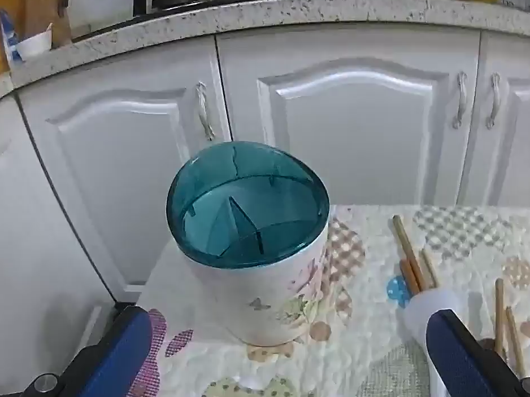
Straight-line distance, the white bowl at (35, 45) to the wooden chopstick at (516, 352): 1.117 m.
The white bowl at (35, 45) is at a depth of 0.649 m.
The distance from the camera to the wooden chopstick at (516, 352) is 0.245 m.
